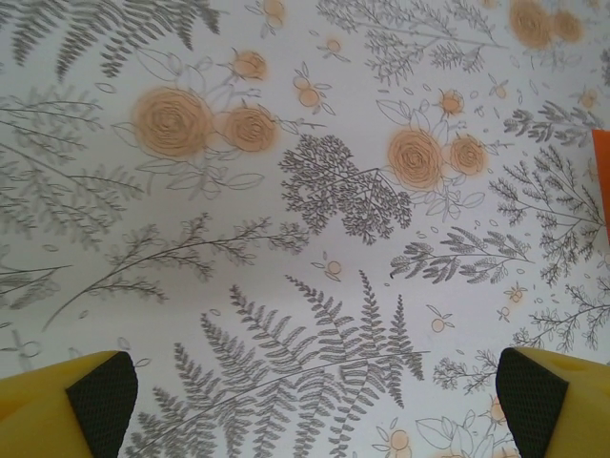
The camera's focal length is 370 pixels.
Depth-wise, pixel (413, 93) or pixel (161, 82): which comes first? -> Pixel (161, 82).
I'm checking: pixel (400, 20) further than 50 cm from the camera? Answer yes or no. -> No.
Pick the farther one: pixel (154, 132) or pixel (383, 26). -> Pixel (383, 26).
